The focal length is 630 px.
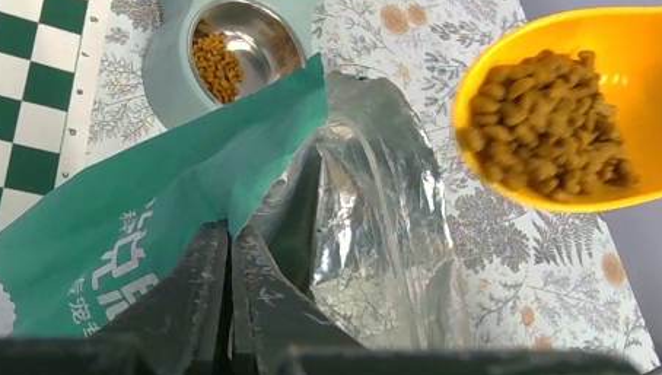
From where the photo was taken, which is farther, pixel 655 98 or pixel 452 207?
pixel 452 207

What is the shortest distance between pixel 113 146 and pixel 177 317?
452 millimetres

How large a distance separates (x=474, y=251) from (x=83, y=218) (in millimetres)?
570

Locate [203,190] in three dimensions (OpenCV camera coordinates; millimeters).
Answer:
(-33, 1, 159)

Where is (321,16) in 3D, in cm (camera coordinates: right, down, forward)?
(-1.2, -18.6, 68.0)

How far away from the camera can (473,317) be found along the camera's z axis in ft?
2.24

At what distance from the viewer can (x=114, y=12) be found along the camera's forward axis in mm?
538

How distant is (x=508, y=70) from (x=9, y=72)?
1.381 ft

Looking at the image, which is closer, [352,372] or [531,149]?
[352,372]

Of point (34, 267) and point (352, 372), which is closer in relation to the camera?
point (352, 372)

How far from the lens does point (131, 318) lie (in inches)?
3.38

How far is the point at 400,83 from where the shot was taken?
0.72 meters

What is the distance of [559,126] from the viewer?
7.43 inches

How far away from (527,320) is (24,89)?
0.57 m

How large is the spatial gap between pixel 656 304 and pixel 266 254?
0.87 meters

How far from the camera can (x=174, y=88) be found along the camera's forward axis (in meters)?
0.52

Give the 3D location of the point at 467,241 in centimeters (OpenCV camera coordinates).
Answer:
(14.3, 5.7, 70.9)

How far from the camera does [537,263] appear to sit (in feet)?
2.50

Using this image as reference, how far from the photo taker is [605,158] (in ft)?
0.65

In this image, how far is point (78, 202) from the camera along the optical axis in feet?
0.64

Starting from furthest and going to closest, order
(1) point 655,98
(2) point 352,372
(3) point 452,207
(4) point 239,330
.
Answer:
1. (3) point 452,207
2. (1) point 655,98
3. (4) point 239,330
4. (2) point 352,372

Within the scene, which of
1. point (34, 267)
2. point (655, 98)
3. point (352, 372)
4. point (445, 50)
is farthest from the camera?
point (445, 50)

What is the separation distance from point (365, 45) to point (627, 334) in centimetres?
46.9
